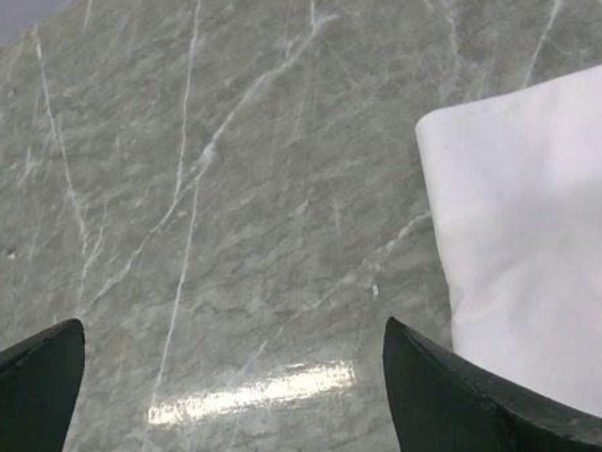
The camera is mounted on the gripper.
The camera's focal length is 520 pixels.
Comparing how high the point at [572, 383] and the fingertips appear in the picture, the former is lower.
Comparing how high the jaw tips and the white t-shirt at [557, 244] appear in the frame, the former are lower.
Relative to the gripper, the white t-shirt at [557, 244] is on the right.
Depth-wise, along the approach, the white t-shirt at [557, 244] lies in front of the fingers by 105 millimeters.
